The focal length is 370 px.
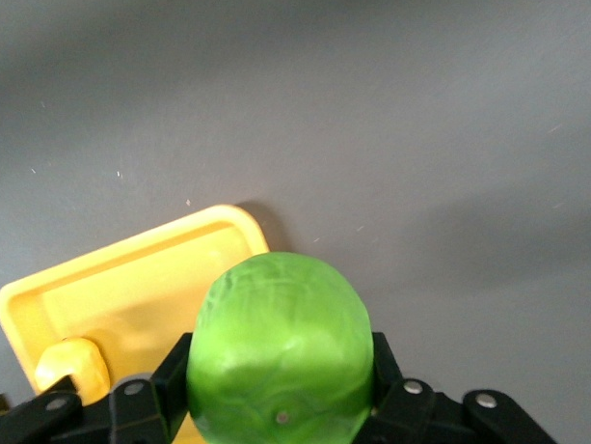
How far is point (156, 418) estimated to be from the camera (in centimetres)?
9.6

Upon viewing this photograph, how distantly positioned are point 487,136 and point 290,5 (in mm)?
198

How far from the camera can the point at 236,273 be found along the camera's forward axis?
0.463 feet

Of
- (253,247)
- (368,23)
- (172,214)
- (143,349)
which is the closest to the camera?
(368,23)

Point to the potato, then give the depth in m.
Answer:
[72,365], 0.396 m

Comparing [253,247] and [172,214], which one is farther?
[172,214]

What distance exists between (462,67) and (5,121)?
1.487ft

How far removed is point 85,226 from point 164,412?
1.123ft

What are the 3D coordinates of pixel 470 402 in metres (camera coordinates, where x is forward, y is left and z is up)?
(0.102, -0.049, -0.050)

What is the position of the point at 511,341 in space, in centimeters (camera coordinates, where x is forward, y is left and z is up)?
(33.4, -19.6, -10.8)

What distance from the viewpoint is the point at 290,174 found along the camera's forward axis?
34.3cm

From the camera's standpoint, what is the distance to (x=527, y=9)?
280 millimetres

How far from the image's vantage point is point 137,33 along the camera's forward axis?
34.6 cm

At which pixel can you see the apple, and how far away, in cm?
(279,346), 11.3 cm

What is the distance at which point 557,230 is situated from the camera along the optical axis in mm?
308

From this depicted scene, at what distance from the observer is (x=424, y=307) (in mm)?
344

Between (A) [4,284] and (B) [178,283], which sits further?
(A) [4,284]

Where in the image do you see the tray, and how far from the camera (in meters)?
(134, 278), 0.407 meters

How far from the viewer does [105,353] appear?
43.4 cm

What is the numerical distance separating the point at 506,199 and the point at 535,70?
0.103 meters
